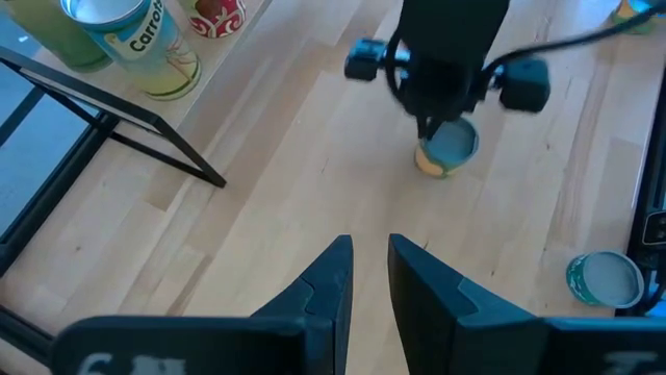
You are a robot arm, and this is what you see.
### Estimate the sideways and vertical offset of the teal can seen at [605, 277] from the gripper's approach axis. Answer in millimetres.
It's 299 millimetres to the right and 169 millimetres down.

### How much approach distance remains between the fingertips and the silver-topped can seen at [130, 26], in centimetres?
19.0 centimetres.

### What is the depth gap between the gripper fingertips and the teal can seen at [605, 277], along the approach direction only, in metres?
The teal can seen at [605, 277]: 0.231 metres.

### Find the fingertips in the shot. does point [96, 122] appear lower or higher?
Point [96, 122] is higher in the shot.

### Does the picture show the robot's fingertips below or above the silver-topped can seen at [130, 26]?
In the picture, the robot's fingertips are below the silver-topped can seen at [130, 26].

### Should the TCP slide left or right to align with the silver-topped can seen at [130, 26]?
Should be left.

